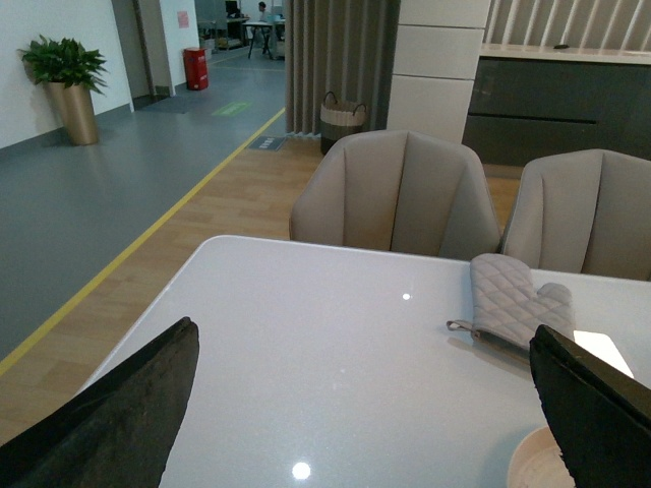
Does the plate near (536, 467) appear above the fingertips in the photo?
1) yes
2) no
2) no

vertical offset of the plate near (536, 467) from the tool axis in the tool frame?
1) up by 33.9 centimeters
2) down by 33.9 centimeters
2) down by 33.9 centimeters

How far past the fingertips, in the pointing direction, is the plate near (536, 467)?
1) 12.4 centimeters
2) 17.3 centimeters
2) 17.3 centimeters

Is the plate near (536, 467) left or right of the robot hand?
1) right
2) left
1) right

